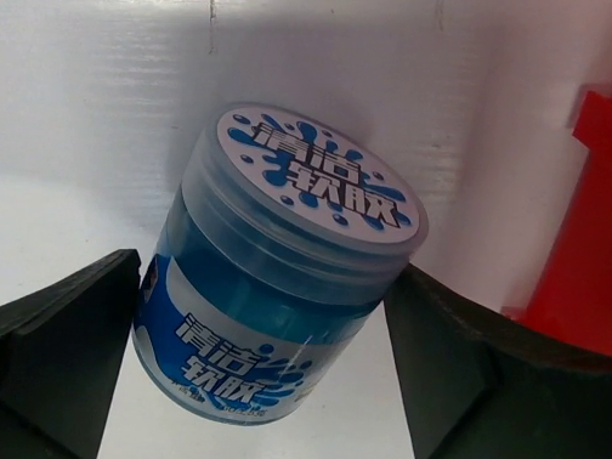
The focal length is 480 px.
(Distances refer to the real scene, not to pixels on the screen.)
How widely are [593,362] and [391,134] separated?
0.10m

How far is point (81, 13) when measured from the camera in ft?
0.44

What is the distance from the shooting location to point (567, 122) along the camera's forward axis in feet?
0.50

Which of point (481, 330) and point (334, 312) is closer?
point (481, 330)

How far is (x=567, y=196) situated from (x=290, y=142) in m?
0.10

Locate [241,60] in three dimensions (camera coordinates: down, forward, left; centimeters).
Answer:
(-5.1, 14.1, 2.0)

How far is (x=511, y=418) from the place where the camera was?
0.231 ft

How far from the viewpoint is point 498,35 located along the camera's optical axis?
0.14 meters

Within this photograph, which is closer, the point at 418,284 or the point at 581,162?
the point at 418,284

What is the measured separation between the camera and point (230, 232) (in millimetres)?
107

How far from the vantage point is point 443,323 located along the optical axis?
3.86 inches

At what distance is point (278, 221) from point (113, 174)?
3.41 inches

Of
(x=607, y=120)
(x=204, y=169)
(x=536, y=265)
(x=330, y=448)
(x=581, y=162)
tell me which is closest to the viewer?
(x=204, y=169)

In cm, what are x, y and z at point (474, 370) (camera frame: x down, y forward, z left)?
(2.4, 8.3, -2.8)

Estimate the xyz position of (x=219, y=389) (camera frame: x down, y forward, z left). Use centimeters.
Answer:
(4.1, 12.4, 2.3)

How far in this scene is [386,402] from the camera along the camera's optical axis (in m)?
0.23

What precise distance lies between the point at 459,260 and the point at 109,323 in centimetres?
12.4

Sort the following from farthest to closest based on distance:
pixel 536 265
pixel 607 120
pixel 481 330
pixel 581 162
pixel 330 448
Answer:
pixel 330 448 → pixel 536 265 → pixel 581 162 → pixel 607 120 → pixel 481 330

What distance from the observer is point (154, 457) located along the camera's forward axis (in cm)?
25.6

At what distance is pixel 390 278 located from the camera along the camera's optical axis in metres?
0.12

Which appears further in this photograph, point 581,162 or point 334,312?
point 581,162

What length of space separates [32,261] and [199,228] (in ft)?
0.37
